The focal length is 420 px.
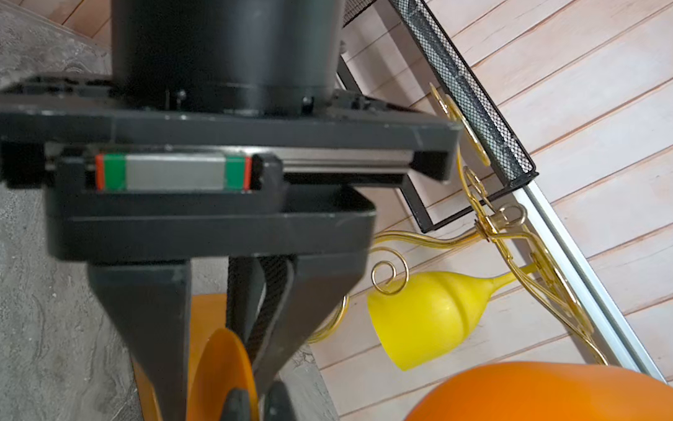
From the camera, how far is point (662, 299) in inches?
24.01

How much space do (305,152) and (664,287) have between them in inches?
25.80

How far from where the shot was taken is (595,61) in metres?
0.613

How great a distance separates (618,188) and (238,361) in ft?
2.087

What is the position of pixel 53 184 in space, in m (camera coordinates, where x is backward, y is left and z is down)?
(-0.071, 0.054, -0.004)

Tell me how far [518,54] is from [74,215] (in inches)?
26.39

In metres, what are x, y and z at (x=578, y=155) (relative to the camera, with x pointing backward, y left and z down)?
(-0.624, -0.308, -0.072)

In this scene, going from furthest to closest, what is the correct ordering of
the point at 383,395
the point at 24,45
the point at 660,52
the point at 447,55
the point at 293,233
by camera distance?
the point at 383,395, the point at 660,52, the point at 447,55, the point at 24,45, the point at 293,233

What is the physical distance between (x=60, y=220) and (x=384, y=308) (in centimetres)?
41.5

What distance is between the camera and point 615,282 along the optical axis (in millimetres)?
623

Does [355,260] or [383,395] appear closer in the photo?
[355,260]

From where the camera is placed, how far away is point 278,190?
0.091 m

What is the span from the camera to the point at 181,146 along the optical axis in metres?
0.078

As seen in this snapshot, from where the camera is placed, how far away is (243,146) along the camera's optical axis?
84mm

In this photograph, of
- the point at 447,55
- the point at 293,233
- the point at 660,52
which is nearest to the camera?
the point at 293,233

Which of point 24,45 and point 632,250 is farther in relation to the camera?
point 632,250

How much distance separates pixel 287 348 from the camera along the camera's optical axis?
0.122 metres

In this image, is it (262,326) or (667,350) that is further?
(667,350)

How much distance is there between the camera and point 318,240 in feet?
0.340

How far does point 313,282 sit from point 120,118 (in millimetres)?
61

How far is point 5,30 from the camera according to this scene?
1.295 feet

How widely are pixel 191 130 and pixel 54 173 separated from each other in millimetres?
27

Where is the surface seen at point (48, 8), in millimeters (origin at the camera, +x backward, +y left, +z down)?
(-491, 398, -262)
